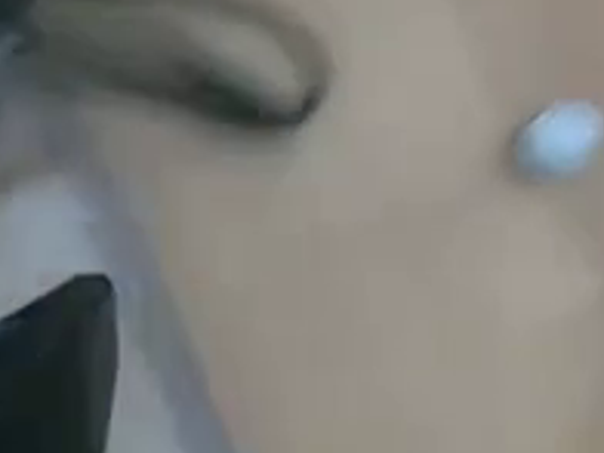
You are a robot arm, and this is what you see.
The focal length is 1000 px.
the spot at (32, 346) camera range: 9.0 centimeters.
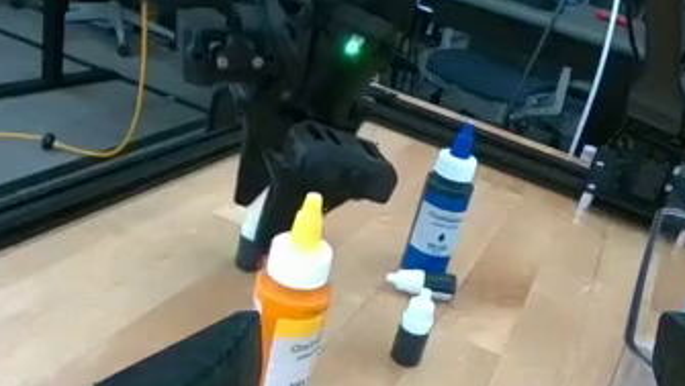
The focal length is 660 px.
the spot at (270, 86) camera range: 35.9 centimeters.
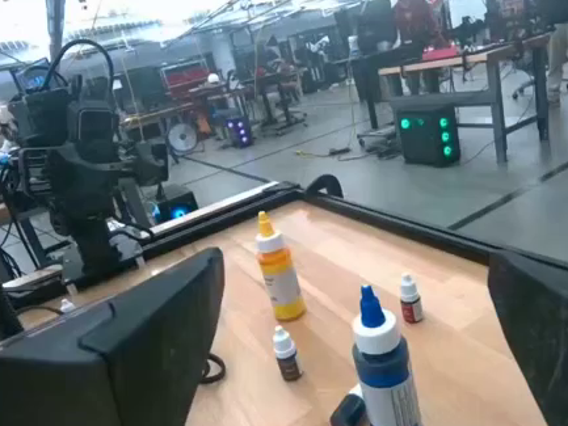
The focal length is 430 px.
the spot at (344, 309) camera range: 43.4 centimeters.
